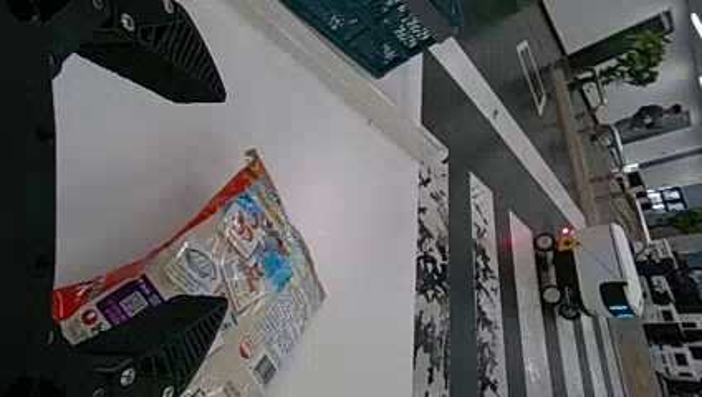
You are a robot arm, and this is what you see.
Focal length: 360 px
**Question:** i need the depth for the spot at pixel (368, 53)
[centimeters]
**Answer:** 56.1

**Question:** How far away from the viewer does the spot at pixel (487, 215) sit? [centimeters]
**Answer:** 281.7

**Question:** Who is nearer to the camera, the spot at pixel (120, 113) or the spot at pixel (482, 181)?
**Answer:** spot at pixel (120, 113)

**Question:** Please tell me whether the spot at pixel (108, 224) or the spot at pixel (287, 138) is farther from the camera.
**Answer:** spot at pixel (287, 138)

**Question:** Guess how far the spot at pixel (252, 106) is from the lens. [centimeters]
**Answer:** 41.3

